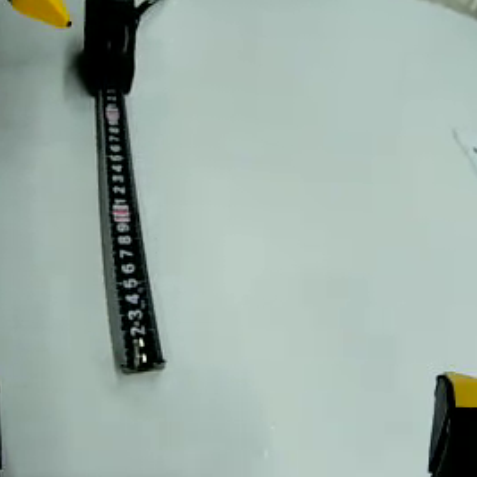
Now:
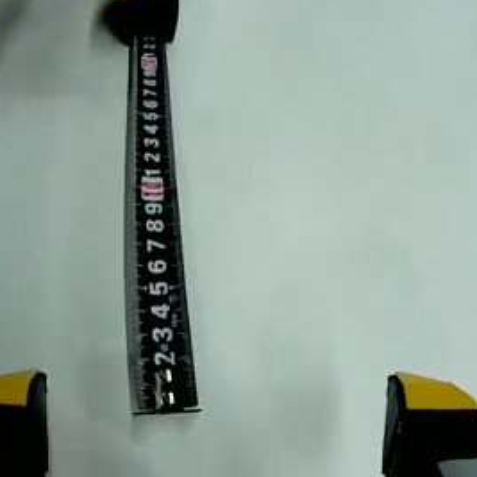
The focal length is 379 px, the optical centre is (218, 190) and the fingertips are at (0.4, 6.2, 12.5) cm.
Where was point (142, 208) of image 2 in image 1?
[114, 228]
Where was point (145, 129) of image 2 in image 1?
[112, 168]
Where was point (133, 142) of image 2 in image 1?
[104, 178]
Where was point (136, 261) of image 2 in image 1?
[114, 272]
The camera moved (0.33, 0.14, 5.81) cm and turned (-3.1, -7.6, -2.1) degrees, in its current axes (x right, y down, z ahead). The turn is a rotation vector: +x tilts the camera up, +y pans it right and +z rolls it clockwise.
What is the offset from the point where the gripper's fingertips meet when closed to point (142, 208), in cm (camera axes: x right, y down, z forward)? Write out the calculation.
In image 1: (114, 228)
Lens distortion: too large to triangulate
Depth by eye: about 17.4 cm
Right of the camera = (x - centre x) * depth / focal length = (142 - 218) * 17.4 / 379 = -3.5 cm
Down from the camera = (y - centre y) * depth / focal length = (208 - 190) * 17.4 / 379 = 0.8 cm
Offset = (right, down, depth) - fingertips = (-3.5, 0.8, 17.4) - (0.4, 6.2, 12.5) = (-3.9, -5.4, 4.9) cm
Would closing now pinch that exact spot? no
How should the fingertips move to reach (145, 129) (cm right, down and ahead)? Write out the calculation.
In image 1: (112, 168)
Lens distortion: too large to triangulate
Depth by eye: about 20.0 cm
Right of the camera: about -4.0 cm
Down from the camera: about -3.3 cm
Offset = (right, down, depth) - fingertips = (-4.0, -3.3, 20.0) - (0.4, 6.2, 12.5) = (-4.4, -9.5, 7.5) cm
Would closing now pinch that exact spot? no
